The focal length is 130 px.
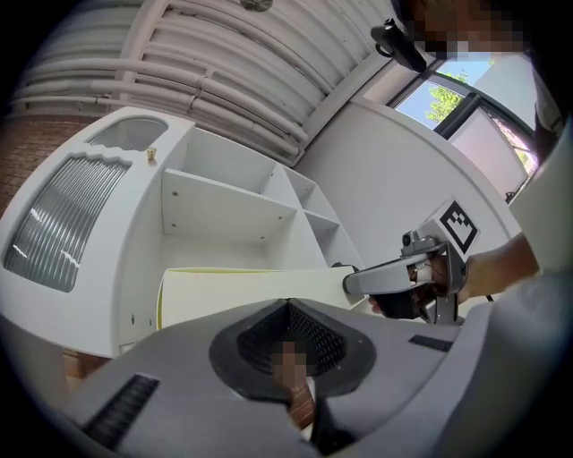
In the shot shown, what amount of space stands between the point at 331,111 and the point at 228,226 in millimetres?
1594

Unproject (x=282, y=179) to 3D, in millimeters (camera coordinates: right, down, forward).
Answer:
(-23, -224, 593)

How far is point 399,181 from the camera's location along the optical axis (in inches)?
29.04

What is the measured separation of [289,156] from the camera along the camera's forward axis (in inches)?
52.20

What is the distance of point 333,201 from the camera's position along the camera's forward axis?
1.142 metres

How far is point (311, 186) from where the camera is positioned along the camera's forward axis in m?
0.831

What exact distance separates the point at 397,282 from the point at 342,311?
0.270 feet

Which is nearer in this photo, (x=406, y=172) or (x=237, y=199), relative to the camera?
(x=237, y=199)

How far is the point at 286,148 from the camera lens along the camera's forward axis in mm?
1200

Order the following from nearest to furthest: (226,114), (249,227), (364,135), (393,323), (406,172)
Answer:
(393,323) → (249,227) → (406,172) → (226,114) → (364,135)

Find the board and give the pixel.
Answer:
(241, 293)

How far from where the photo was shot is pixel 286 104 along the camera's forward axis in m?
1.175

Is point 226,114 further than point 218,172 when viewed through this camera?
Yes

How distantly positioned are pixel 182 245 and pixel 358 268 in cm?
69.9

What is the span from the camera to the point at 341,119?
114.6 cm

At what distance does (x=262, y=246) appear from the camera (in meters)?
0.594

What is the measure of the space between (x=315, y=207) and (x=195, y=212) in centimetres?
63.8

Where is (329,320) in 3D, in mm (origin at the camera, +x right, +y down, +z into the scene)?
(23, 51, 64)
